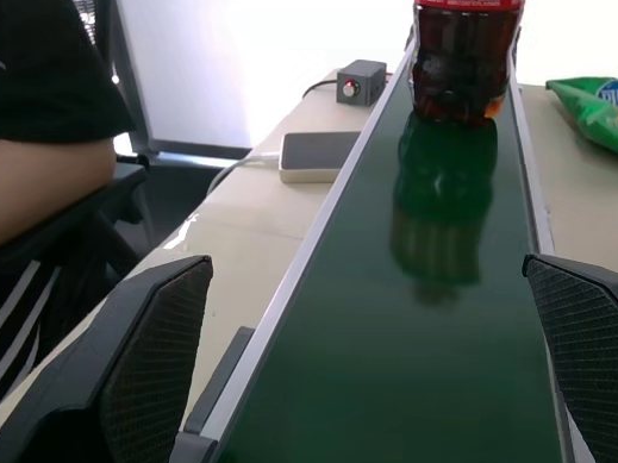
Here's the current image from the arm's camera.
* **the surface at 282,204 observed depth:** 37.3 centimetres
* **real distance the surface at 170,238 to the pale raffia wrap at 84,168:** no pale raffia wrap in this image
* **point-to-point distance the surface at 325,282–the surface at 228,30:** 87.5 centimetres
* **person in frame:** yes
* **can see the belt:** yes
